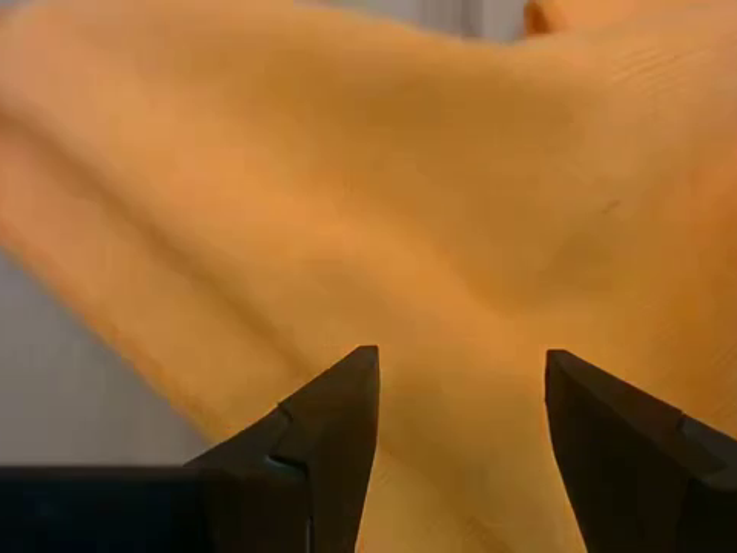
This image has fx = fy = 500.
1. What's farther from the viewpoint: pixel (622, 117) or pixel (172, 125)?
pixel (172, 125)
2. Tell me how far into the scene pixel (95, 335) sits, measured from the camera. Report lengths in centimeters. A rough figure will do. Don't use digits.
fourteen centimetres
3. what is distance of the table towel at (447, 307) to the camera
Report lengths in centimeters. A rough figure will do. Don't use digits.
twelve centimetres
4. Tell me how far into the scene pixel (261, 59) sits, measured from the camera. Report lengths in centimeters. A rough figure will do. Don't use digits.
fourteen centimetres
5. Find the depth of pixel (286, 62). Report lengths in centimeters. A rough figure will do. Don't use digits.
thirteen centimetres
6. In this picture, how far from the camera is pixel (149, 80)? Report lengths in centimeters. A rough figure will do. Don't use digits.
fourteen centimetres
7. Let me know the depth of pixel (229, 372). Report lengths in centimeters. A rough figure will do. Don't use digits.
thirteen centimetres
